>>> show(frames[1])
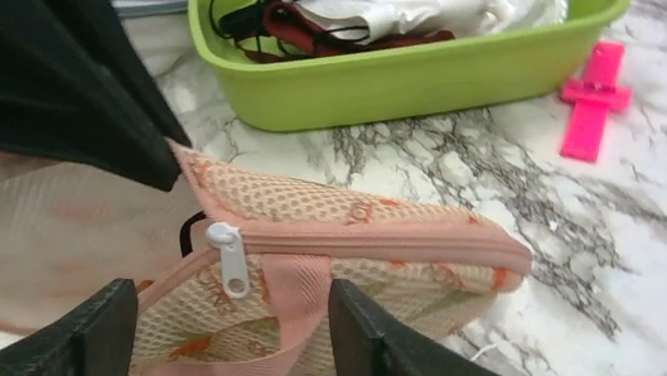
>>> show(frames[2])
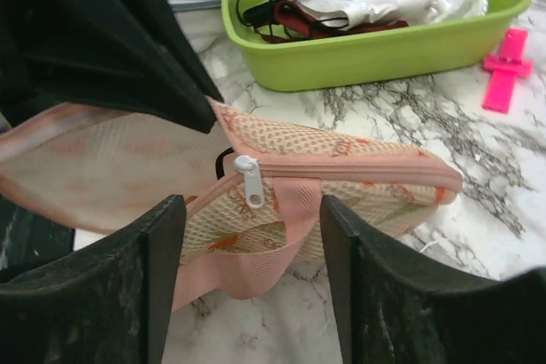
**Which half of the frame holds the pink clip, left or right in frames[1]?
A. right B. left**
A. right

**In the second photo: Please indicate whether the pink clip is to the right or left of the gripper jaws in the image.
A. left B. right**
B. right

